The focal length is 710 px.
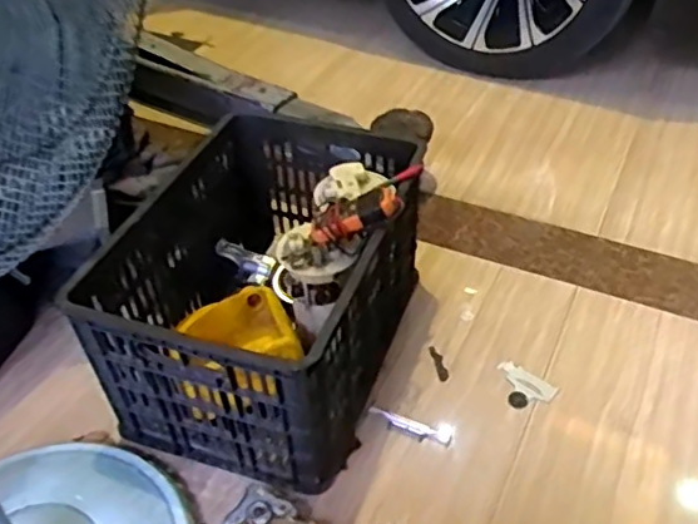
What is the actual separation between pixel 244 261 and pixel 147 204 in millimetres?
238

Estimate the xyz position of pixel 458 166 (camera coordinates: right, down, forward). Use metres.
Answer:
(0.238, -0.209, 1.552)

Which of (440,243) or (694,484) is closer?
(694,484)

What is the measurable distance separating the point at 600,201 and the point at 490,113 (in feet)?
1.361

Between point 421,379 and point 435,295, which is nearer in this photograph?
point 421,379

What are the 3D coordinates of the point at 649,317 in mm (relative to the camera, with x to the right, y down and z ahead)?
(503, 93, 1175)

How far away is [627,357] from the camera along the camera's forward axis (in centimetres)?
111.6

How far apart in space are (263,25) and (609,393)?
4.834 feet

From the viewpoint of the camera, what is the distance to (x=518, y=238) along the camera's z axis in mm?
1365

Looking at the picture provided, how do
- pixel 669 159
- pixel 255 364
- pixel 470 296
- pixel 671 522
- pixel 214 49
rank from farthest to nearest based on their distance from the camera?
pixel 214 49 → pixel 669 159 → pixel 470 296 → pixel 671 522 → pixel 255 364

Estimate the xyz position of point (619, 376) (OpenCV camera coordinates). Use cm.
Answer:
(42.0, 17.8, 109.1)

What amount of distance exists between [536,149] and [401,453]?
864 millimetres

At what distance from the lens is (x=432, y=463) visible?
100.2cm

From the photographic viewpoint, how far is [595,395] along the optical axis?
1.073m

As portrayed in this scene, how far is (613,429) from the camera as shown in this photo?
1023 mm

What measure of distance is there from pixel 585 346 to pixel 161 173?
734 millimetres

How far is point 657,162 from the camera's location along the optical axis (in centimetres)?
152.0

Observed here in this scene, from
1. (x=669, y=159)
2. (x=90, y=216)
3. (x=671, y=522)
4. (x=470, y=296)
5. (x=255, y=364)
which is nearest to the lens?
(x=255, y=364)

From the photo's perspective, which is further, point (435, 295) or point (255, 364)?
point (435, 295)

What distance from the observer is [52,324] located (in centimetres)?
113.3

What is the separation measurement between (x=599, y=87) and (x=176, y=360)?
1.373 metres

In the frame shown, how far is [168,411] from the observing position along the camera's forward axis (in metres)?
0.949

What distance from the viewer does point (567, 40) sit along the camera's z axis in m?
1.712
